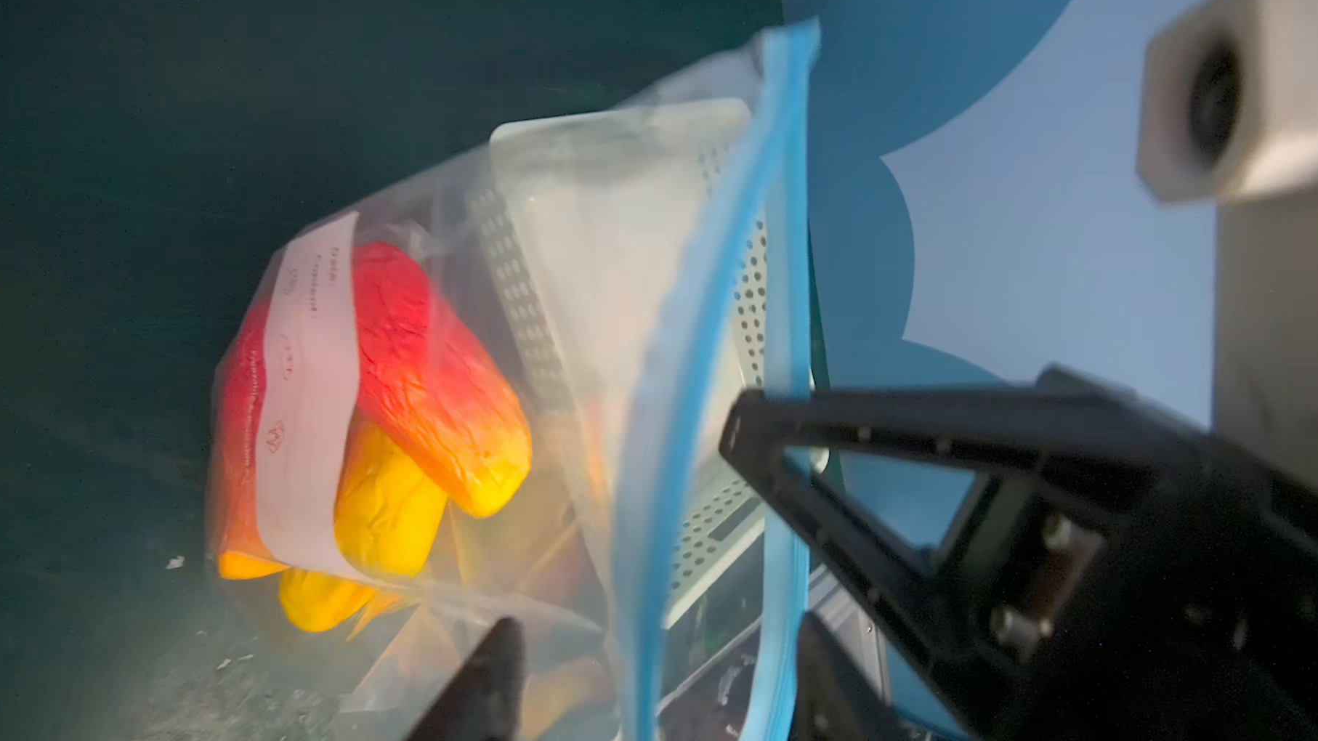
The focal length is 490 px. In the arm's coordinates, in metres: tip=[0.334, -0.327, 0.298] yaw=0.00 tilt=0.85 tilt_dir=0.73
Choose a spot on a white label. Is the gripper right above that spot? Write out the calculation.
White label: pixel (304, 397)
Going straight down, the gripper lands at: (605, 593)
Gap right in the picture ~ -0.044 m
Gap up in the picture ~ 0.038 m
Picture right, in the arm's axes = (cos(yaw), sin(yaw)) = (cos(0.00), sin(0.00)) = (1.000, 0.000)
Picture up, in the arm's axes = (-sin(yaw), cos(yaw)) = (0.000, 1.000)
Move = gap right * picture right + gap up * picture up = -0.044 * (1.000, 0.000) + 0.038 * (0.000, 1.000) = (-0.044, 0.038) m
Target = tip + move = (0.334, -0.327) + (-0.044, 0.038) = (0.290, -0.289) m
Length of the move = sqrt((-0.044)**2 + 0.038**2) = 0.058 m
Lined up (within 0.02 m)? 0.058 >= 0.02, so no
